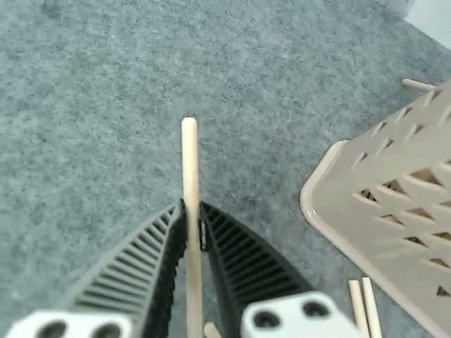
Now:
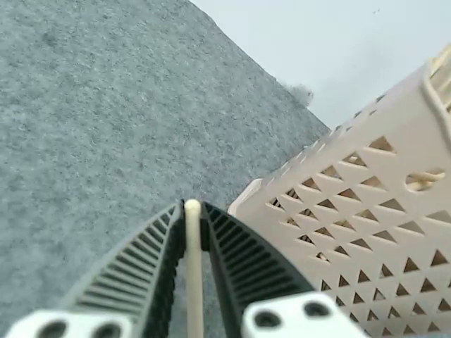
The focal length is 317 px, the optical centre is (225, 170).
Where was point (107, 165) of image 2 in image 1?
[142, 166]
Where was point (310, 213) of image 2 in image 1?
[425, 212]
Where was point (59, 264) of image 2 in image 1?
hidden
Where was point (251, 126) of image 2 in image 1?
[325, 66]
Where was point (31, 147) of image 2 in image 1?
[49, 162]
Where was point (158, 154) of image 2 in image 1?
[204, 135]
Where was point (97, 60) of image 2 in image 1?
[113, 23]
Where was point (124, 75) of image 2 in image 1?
[149, 35]
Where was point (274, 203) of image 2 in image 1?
[366, 195]
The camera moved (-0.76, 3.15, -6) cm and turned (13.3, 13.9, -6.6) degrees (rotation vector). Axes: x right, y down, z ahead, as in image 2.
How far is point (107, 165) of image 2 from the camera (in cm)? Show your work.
Same point in image 1: (142, 166)
Lens distortion: small
Corrected for the turn = (142, 166) rotated by (-13.3, -13.9, 6.6) degrees = (46, 229)
Disparity in y = 229 - 165 = 64 px
Pixels from centre = 229 - 170 = 59 px
Depth = (focal length · move down - pixels from centre · move ahead) / disparity = (317 · 3.15 - 59 · (-6)) / 64 = (998.55 - (-354)) / 64 = 1352.55 / 64 = 21.1 cm
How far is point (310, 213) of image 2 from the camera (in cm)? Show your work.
Same point in image 1: (425, 212)
Lens distortion: small
Corrected for the turn = (425, 212) rotated by (-13.3, -13.9, 6.6) degrees = (329, 299)
Disparity in y = 299 - 213 = 86 px
Pixels from centre = 299 - 170 = 129 px
Depth = (focal length · move down - pixels from centre · move ahead) / disparity = (317 · 3.15 - 129 · (-6)) / 86 = (998.55 - (-774)) / 86 = 1772.55 / 86 = 20.6 cm
